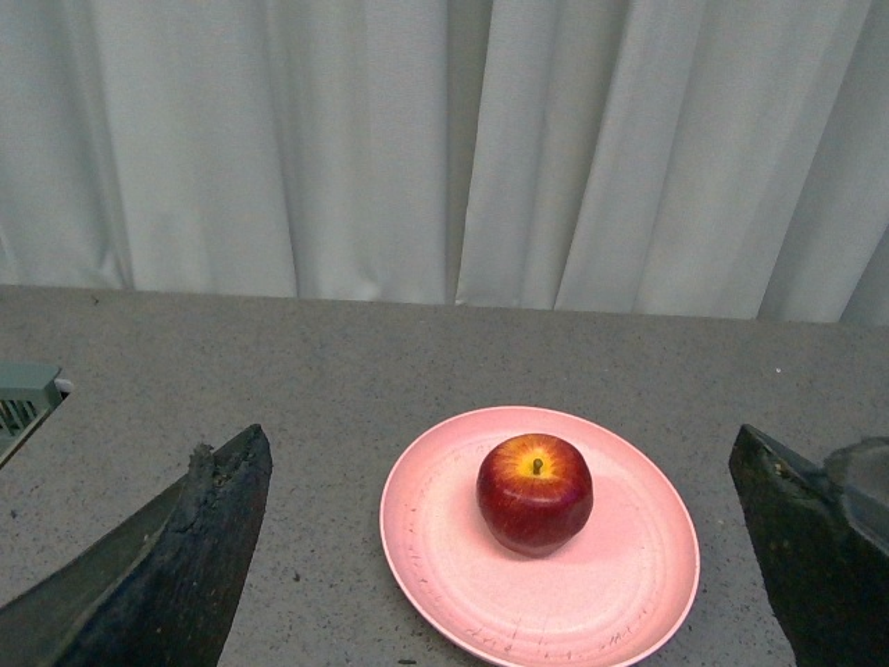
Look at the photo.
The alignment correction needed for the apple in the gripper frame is 50 millimetres to the right and 196 millimetres down.
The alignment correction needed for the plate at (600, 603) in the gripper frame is 95 millimetres to the right and 268 millimetres down.
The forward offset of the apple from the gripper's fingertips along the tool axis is 190 millimetres.
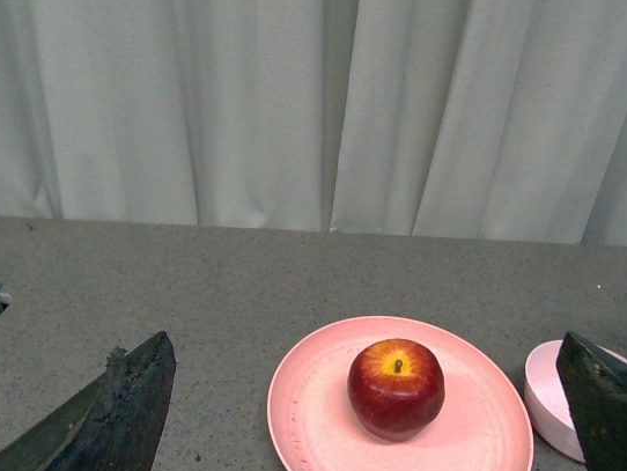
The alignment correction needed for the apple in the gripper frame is 51 millimetres to the right and 196 millimetres down.
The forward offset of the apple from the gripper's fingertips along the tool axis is 193 millimetres.
